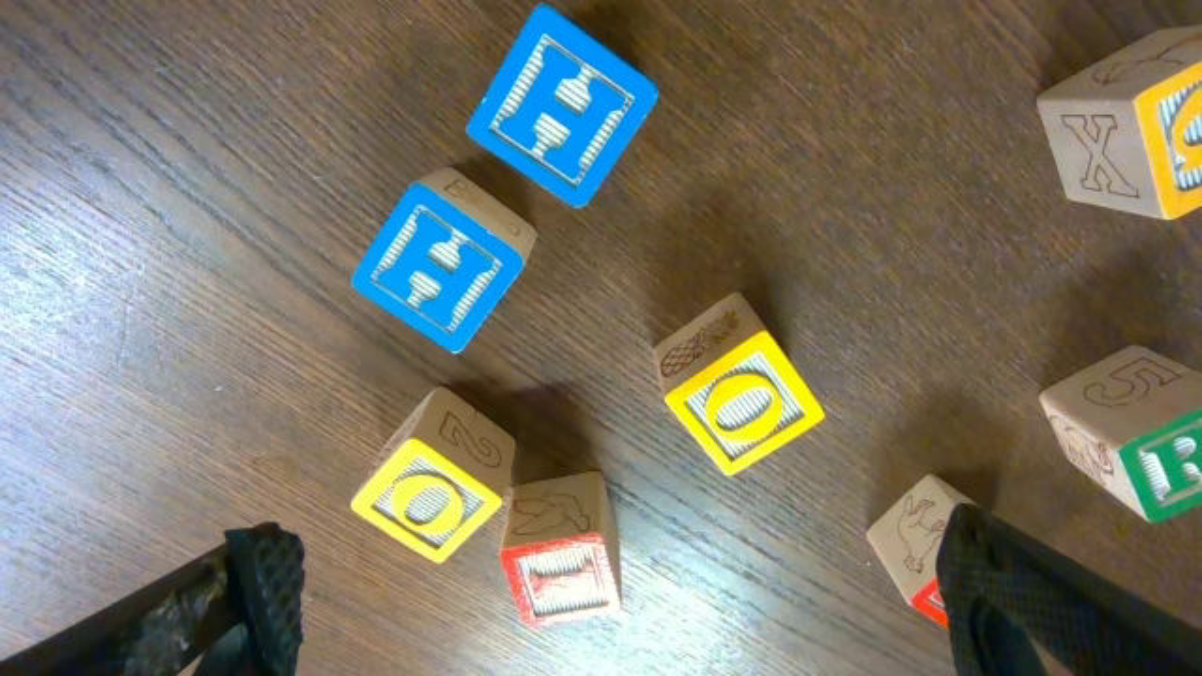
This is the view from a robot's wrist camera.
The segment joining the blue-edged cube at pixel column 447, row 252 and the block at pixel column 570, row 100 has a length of 42 mm.
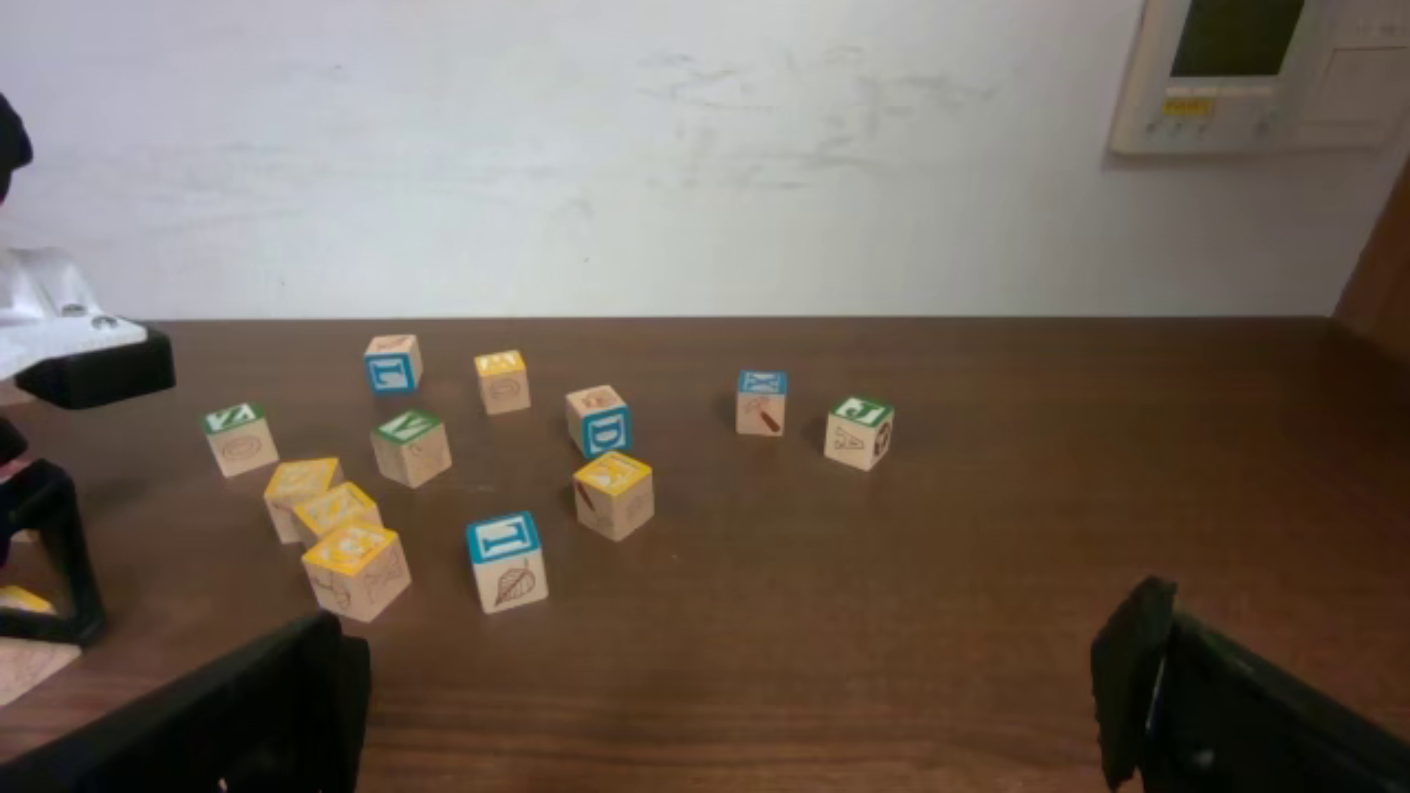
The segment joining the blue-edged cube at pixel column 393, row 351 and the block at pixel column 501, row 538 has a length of 229 mm.
